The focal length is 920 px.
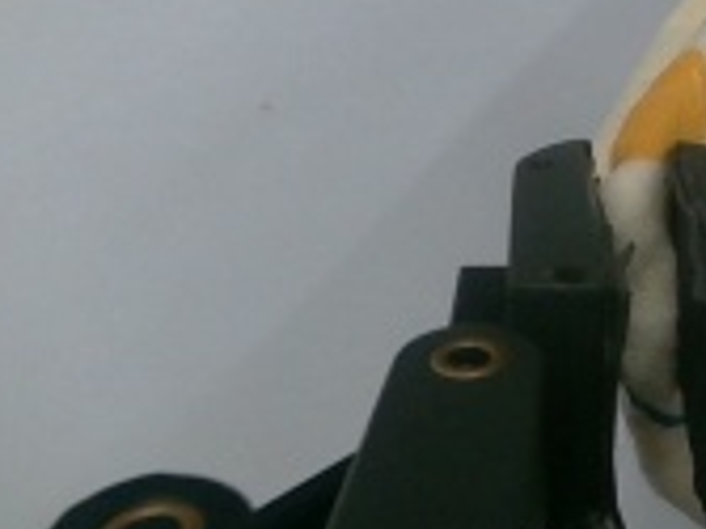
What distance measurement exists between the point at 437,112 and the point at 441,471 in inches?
8.15

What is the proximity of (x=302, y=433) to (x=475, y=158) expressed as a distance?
0.09 m

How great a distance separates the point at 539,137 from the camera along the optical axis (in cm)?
25.1

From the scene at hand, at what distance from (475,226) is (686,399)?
15.6 centimetres

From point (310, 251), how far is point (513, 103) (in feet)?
0.23

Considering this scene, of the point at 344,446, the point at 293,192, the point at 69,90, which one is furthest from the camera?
the point at 69,90

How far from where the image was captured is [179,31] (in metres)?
0.30

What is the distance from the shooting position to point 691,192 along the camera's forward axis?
0.10m

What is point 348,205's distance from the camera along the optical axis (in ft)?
0.84

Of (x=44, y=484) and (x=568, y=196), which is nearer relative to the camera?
(x=568, y=196)

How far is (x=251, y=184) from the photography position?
0.27 m

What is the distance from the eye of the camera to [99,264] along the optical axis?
0.885ft

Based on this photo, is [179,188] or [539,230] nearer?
[539,230]

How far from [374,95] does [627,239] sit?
0.569ft

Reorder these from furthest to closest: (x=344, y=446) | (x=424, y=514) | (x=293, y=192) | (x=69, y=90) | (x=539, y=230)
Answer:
(x=69, y=90) > (x=293, y=192) > (x=344, y=446) > (x=539, y=230) > (x=424, y=514)

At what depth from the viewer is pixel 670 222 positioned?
105mm

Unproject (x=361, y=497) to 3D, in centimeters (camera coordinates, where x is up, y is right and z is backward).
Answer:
(-1.6, 0.1, -6.3)

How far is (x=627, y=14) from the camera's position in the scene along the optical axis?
10.24 inches

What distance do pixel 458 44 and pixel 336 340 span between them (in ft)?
0.31

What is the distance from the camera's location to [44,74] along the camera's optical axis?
0.30m

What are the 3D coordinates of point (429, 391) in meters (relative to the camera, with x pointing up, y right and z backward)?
(-0.010, 0.006, -0.074)

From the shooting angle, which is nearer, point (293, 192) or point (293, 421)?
point (293, 421)

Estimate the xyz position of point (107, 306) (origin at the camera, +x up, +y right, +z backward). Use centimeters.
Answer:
(-1.1, -6.2, -26.3)
